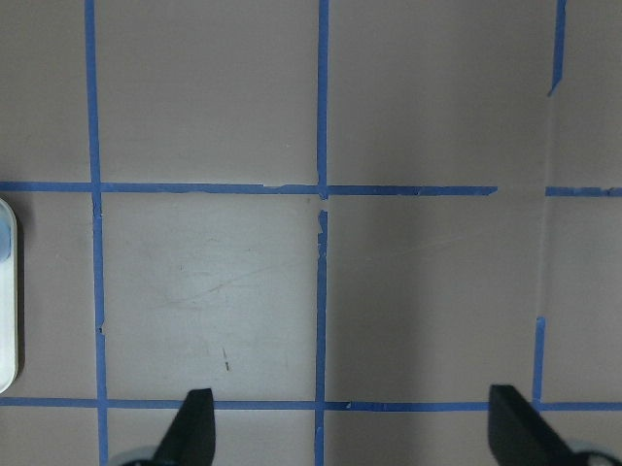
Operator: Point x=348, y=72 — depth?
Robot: 469 mm
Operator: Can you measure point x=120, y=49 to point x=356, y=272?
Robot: 340 mm
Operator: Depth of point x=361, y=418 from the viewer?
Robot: 503 mm
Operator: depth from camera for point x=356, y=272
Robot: 488 mm
